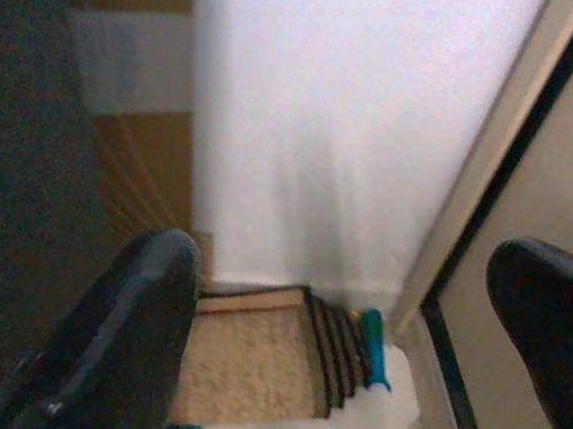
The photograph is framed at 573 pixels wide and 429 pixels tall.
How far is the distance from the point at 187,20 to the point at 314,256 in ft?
1.491

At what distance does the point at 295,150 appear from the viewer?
2.204ft

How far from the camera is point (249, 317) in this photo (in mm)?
802

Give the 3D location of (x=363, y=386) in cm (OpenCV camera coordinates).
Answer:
(13.3, 29.7, 80.3)

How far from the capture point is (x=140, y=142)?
0.583 m

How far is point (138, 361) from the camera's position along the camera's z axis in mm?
70

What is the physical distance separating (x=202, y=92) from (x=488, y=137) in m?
0.392

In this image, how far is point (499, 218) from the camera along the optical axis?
66.0 centimetres

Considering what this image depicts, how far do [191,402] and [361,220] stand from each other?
1.262ft

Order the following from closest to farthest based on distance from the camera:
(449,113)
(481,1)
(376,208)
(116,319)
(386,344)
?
(116,319) → (481,1) → (449,113) → (376,208) → (386,344)

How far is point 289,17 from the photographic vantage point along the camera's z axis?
543mm

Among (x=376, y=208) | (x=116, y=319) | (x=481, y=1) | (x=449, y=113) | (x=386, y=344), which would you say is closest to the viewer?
(x=116, y=319)

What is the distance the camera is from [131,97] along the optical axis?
1.777 feet

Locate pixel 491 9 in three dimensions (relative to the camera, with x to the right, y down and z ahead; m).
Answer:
(0.240, -0.240, 0.543)

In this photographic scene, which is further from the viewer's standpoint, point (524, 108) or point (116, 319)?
point (524, 108)

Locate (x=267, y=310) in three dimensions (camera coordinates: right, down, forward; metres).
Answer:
(-0.032, 0.164, 0.813)

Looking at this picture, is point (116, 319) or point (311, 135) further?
point (311, 135)

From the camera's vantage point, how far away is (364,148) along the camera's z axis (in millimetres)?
675

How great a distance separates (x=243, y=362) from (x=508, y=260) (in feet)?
2.314

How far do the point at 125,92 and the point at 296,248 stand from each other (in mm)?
392

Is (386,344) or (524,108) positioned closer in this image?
(524,108)

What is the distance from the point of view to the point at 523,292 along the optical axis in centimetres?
8.8

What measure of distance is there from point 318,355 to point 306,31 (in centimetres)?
49.9
